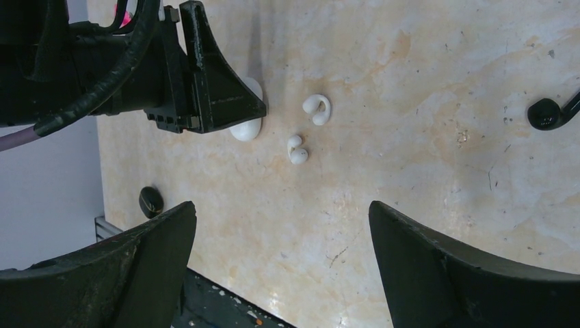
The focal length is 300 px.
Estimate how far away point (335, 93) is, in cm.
26.1
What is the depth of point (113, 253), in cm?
8.2
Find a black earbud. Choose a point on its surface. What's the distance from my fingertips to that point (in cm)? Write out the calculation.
Where the fingertips would meet: at (282, 206), depth: about 14.9 cm
Black earbud: at (548, 117), depth: about 16.4 cm
Ahead = object depth - fingertip depth = 16.4 - 14.9 = 1.5 cm
Right of the fingertips: about 14.9 cm
Down from the fingertips: about -4.7 cm
Straight-line distance = sqrt(ahead^2 + right^2 + down^2) = sqrt(1.5^2 + 14.9^2 + (-4.7)^2) = 15.7 cm
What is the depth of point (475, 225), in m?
0.201
